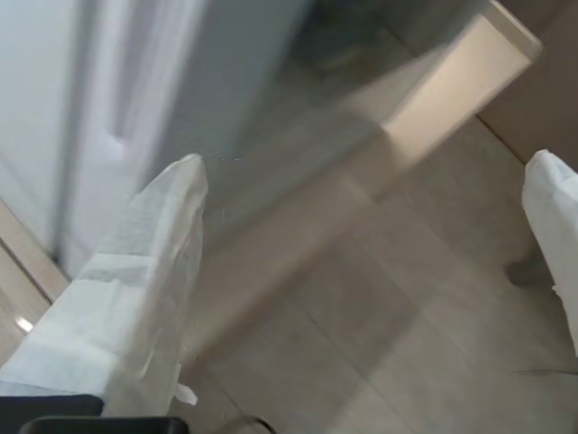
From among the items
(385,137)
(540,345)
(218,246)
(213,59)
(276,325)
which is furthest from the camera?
(540,345)

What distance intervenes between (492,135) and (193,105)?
215.9 centimetres

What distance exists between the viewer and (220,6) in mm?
162

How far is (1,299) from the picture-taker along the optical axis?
33.1 cm

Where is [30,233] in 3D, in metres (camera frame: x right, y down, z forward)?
(-0.171, 0.010, 0.349)

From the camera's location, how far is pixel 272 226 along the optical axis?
1.500 feet

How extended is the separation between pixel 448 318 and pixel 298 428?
639 millimetres

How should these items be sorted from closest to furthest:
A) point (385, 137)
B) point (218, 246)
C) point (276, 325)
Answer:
point (218, 246), point (385, 137), point (276, 325)

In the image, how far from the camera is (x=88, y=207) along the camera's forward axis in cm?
27.2

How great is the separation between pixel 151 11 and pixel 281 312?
1.274m

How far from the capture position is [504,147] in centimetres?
211.0

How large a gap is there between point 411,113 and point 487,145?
1624 mm

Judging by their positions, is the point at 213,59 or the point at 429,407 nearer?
the point at 213,59

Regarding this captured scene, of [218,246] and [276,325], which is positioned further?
[276,325]

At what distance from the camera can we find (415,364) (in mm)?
1521

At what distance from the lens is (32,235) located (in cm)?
34.9

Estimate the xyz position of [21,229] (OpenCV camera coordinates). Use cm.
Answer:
(-17.6, 0.8, 34.8)

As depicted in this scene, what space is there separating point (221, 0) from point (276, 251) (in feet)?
0.996

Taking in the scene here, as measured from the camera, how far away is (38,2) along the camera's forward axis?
0.204 metres

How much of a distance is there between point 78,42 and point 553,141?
2.058 meters

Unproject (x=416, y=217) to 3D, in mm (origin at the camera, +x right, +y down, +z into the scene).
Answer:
(442, 1, 1752)

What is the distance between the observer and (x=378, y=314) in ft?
5.032

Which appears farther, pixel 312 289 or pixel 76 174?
pixel 312 289
